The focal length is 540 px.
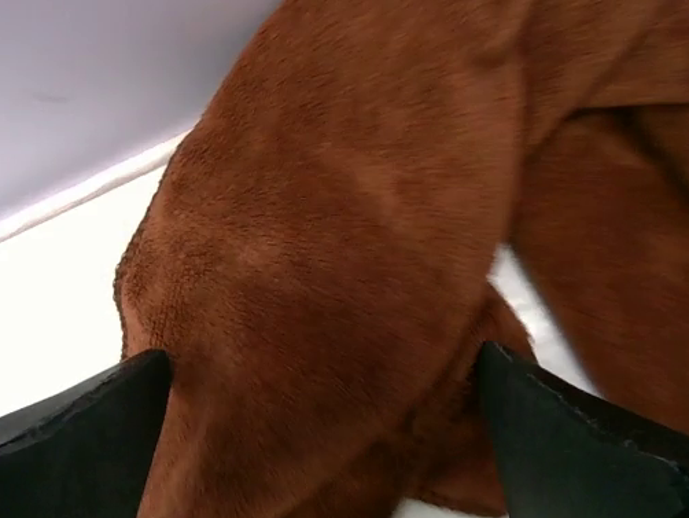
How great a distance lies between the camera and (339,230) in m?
0.144

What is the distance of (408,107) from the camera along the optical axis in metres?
0.153

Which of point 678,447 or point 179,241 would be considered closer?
point 678,447

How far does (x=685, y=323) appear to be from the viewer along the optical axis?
0.157 m

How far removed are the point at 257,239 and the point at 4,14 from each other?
0.077 m

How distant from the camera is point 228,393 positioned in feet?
0.443

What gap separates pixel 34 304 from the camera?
0.193m

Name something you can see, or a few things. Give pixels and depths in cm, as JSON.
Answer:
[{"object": "rust brown towel", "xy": [339, 231], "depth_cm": 14.3}]

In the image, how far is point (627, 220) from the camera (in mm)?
164

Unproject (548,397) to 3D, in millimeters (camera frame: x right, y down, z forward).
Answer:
(36, 25, 95)

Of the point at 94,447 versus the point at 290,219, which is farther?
the point at 290,219

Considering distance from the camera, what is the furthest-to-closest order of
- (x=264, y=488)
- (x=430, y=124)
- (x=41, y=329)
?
(x=41, y=329), (x=430, y=124), (x=264, y=488)

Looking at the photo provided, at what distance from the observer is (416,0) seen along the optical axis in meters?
0.156

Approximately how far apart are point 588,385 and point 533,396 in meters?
0.077

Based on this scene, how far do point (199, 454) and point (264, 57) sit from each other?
110mm

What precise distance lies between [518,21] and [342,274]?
0.088 m

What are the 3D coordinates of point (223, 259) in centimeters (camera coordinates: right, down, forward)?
(-3.2, 0.0, 14.2)

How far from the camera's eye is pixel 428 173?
0.488 feet
